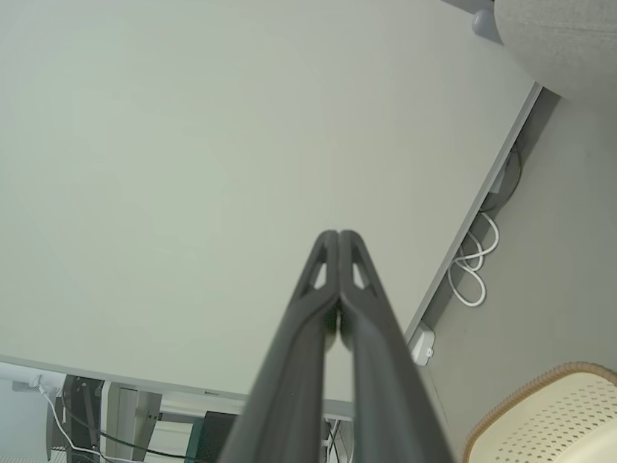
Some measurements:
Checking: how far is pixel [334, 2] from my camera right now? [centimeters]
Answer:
About 55.7 cm.
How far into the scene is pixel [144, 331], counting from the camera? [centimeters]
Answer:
About 84.8 cm.
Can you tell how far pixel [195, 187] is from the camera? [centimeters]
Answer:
About 69.2 cm.
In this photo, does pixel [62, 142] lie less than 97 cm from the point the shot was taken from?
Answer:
Yes.
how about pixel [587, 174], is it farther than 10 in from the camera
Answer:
Yes.
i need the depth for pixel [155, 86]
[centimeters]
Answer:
About 60.8 cm.
